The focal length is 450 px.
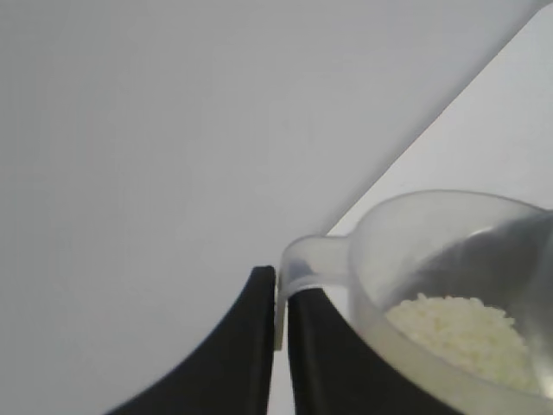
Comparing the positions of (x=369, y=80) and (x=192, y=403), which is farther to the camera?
(x=369, y=80)

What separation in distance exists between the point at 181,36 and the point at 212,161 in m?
0.10

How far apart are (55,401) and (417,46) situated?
473mm

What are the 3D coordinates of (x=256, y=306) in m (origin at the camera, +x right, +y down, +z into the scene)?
(-0.006, 0.024, 0.096)

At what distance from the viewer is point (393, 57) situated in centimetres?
46.3

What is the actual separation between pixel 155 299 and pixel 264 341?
32.1 cm

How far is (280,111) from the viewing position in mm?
411

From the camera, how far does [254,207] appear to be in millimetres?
416

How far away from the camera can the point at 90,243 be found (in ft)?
1.11

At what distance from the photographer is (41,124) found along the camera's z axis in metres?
0.32

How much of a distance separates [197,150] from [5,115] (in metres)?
0.14

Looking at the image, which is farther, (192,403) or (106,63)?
(106,63)

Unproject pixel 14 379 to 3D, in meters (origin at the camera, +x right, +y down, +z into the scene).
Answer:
(-0.201, 0.137, 0.338)

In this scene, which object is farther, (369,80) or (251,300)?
(369,80)

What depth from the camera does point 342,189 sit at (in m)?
0.48

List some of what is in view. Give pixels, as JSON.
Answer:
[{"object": "rice", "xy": [458, 332]}]

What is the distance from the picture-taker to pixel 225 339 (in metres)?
0.08

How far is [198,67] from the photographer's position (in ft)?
1.21
